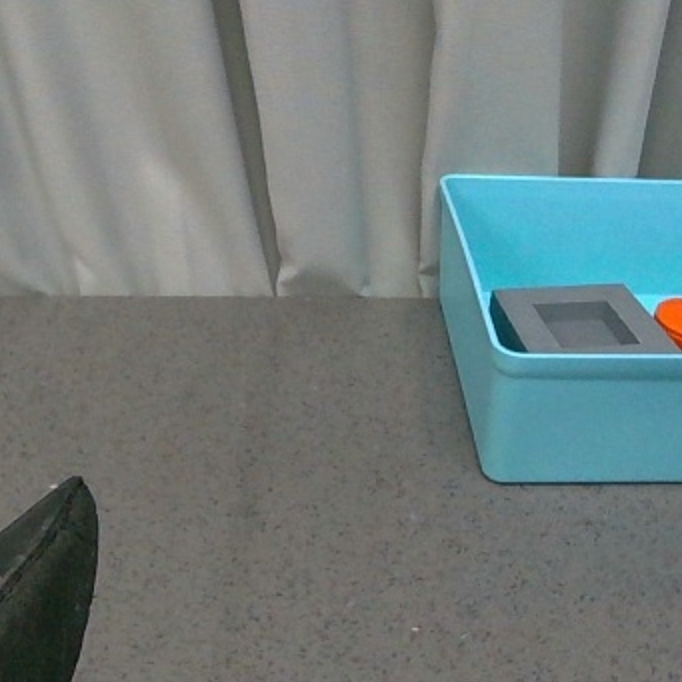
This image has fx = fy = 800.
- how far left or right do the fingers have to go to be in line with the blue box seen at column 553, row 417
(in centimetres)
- Approximately 10.6 cm right.
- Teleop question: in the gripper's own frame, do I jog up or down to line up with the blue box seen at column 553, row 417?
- The gripper should go down.
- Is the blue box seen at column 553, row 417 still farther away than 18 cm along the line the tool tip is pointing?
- Yes.
